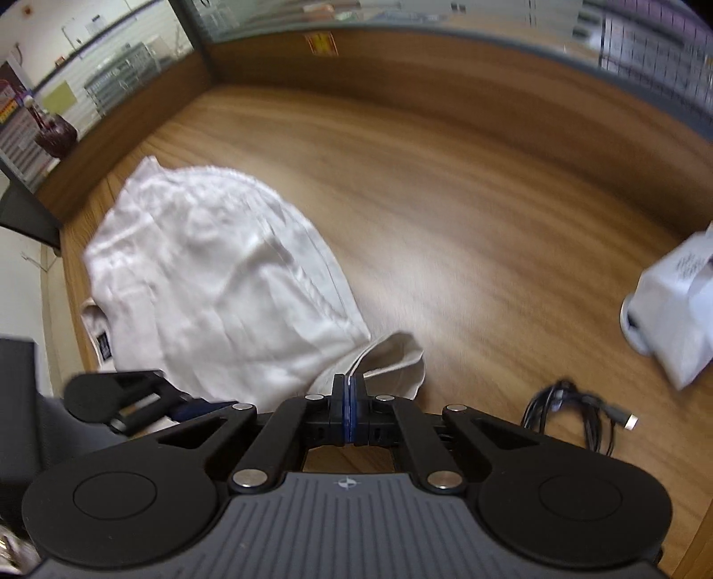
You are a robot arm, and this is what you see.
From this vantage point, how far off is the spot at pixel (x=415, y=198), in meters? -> Approximately 0.333 meters
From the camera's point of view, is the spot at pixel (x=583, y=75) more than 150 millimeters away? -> Yes
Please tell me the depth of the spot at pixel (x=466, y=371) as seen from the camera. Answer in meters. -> Approximately 0.241 meters
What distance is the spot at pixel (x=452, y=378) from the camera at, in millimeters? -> Approximately 241 millimeters
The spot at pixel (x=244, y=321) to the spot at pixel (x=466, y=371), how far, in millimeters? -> Approximately 202 millimeters
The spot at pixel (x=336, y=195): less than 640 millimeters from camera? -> Yes
